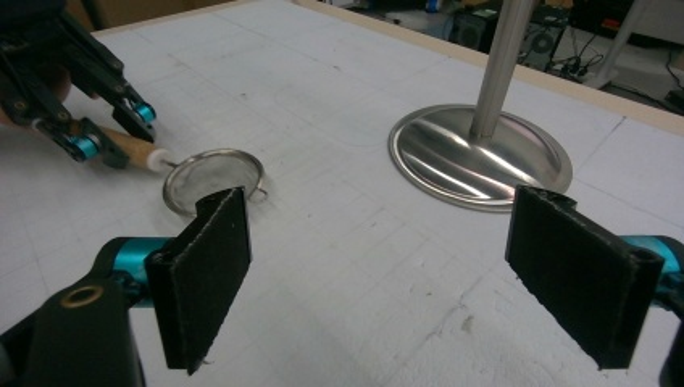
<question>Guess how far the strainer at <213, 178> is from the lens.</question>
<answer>27.1 centimetres.</answer>
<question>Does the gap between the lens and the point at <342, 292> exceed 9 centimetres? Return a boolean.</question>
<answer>True</answer>
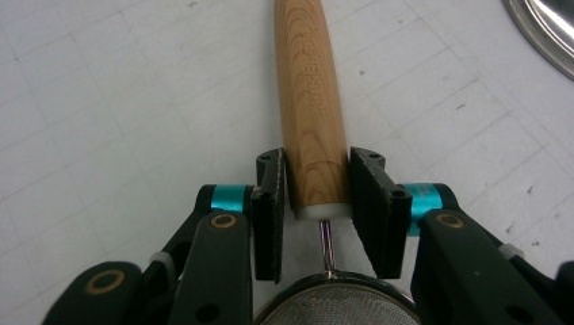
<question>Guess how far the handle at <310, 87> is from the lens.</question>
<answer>9.7 centimetres.</answer>
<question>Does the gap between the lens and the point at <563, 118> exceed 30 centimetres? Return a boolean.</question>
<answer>False</answer>
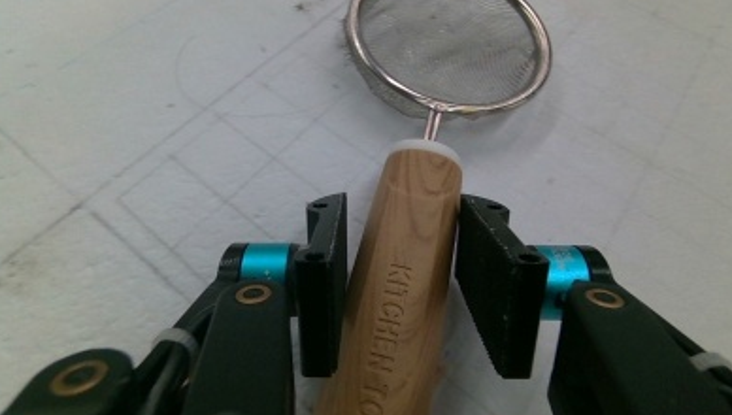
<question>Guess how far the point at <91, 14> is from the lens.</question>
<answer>15.2 centimetres.</answer>
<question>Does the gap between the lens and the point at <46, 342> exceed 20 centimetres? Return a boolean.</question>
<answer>False</answer>
